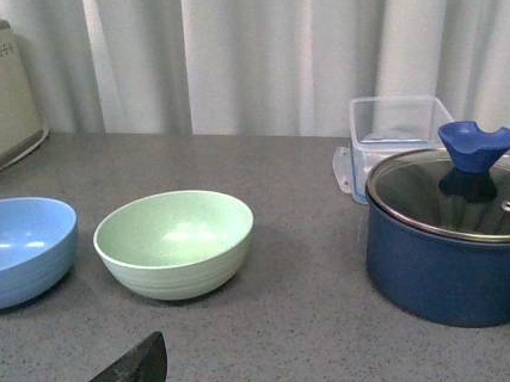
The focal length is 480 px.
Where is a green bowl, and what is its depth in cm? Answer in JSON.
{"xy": [176, 244], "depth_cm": 46.7}
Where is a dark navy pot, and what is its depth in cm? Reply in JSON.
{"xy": [472, 239], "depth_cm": 32.7}
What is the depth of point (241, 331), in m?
0.375
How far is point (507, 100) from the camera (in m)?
0.732
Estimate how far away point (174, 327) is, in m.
0.379
